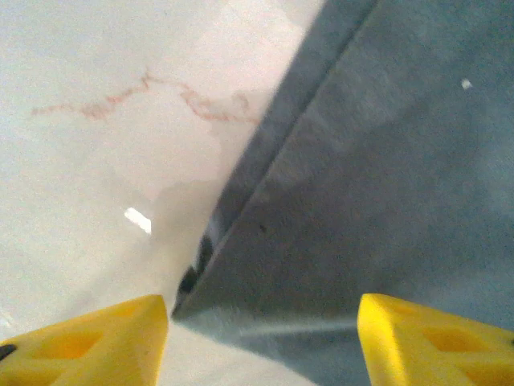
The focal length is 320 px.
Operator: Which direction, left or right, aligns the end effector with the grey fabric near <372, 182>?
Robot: right
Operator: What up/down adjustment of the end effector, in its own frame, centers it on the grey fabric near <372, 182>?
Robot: up 2.7 cm
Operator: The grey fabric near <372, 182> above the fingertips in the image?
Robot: yes
